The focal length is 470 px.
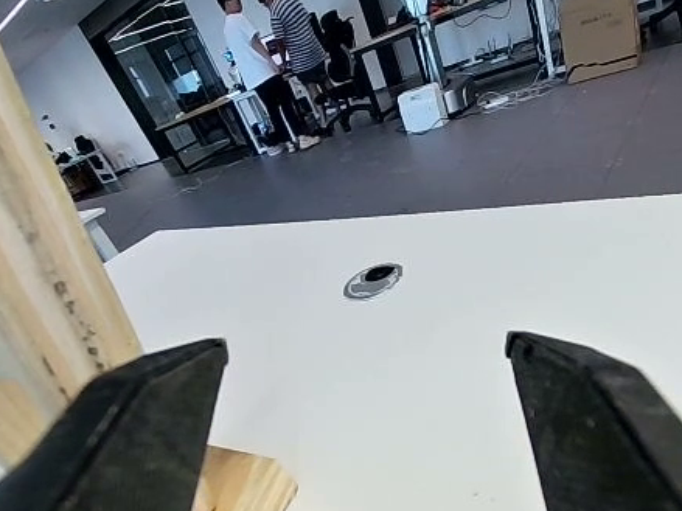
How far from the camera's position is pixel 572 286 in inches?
11.89

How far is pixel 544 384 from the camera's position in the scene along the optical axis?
0.265 feet

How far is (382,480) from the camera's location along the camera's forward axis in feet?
0.770

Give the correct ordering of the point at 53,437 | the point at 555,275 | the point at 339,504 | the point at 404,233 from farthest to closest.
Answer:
the point at 404,233, the point at 555,275, the point at 339,504, the point at 53,437

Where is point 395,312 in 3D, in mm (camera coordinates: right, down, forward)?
(42, 45, 363)

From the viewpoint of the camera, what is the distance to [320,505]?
0.239 meters

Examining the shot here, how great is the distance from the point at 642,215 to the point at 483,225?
0.125m

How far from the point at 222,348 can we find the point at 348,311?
0.972ft

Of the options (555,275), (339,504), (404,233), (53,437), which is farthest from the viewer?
(404,233)

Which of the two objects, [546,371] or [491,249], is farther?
[491,249]

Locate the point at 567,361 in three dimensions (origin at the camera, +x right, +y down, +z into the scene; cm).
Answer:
(3.7, 1.7, 7.3)

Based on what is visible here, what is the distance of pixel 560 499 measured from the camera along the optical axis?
0.241 feet

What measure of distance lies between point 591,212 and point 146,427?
37.7cm

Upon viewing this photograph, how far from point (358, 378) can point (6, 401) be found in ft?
0.627

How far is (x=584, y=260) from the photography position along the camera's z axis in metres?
0.321

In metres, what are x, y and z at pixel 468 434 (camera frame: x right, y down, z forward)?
(0.067, 0.094, 0.236)

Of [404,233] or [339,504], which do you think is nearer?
[339,504]

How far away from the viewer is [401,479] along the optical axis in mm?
230

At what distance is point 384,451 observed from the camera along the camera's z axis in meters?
0.251

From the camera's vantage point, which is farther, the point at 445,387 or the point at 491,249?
the point at 491,249

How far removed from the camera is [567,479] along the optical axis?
70 millimetres

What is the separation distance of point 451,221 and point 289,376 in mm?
216

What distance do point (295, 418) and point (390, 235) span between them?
0.756 ft
